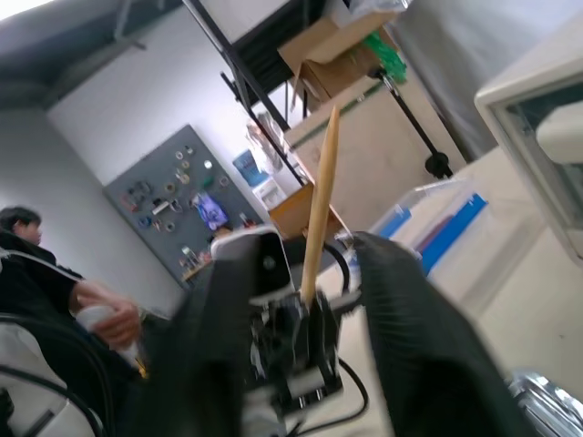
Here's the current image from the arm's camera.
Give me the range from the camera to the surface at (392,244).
About 3.4 in
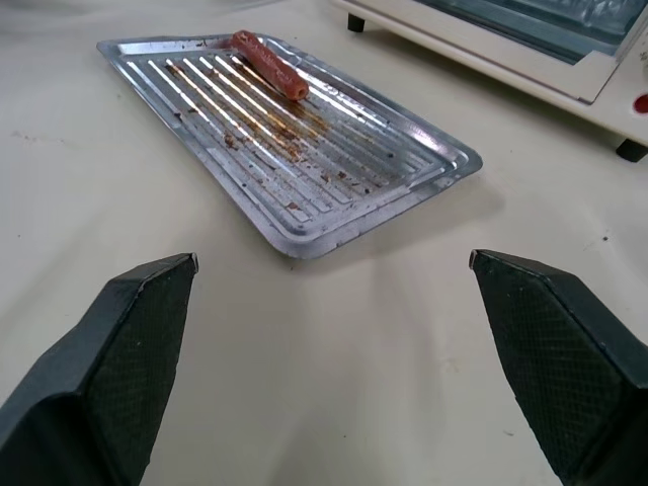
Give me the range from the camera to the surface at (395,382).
About 5.6 in
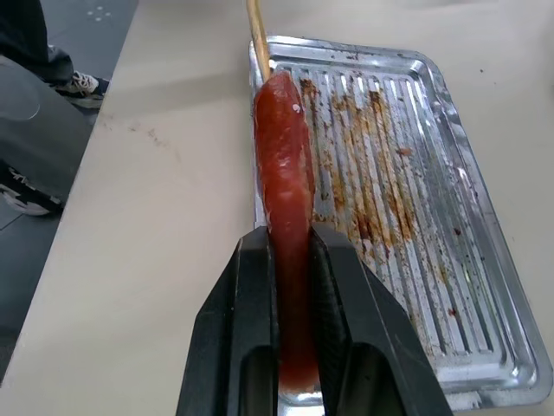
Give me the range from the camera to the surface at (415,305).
About 7.5 in
